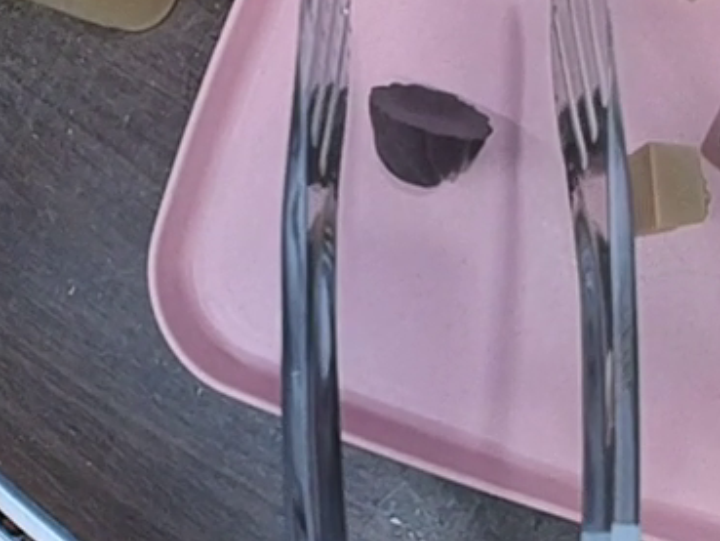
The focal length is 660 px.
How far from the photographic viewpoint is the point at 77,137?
0.196m

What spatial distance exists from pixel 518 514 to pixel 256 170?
0.118 meters

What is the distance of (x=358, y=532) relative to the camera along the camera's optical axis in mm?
178

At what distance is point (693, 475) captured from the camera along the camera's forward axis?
0.157 meters

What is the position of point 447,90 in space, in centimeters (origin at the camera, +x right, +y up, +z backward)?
(2.2, 4.8, -17.0)

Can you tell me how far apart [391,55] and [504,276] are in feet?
0.218

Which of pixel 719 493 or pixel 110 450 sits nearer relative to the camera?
pixel 719 493

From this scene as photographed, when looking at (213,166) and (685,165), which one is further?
(213,166)

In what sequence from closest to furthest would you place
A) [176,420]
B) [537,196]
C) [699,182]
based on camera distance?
[699,182], [537,196], [176,420]

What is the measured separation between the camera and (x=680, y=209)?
13.7 centimetres

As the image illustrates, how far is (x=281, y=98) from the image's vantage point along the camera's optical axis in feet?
0.588

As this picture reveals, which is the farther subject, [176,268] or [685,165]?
[176,268]

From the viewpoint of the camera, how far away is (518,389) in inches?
6.57

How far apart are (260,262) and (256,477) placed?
0.061 m

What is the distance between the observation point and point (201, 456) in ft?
0.615

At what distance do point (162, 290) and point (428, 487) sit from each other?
0.090 m

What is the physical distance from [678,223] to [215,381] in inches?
4.77

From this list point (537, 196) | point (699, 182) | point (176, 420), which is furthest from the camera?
point (176, 420)

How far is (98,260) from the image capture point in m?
0.194

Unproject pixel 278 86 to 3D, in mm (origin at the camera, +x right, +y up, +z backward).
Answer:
(-23, 51, -179)

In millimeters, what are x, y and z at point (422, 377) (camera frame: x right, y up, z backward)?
(16, -28, -172)

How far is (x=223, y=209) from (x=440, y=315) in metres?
0.067

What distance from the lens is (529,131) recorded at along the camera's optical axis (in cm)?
16.6
